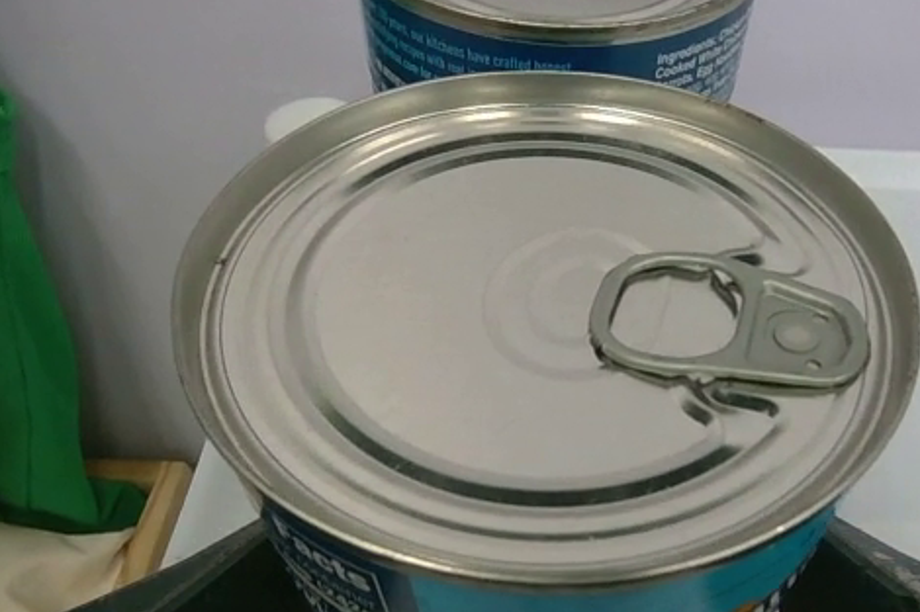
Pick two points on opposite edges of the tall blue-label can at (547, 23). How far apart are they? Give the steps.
Real size ≈ 7.6 cm
Edge pixels: (365, 23), (746, 23)
Size in the image = 746 - 365 = 381 px
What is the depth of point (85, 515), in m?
0.453
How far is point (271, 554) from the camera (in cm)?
12.0
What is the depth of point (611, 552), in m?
0.076
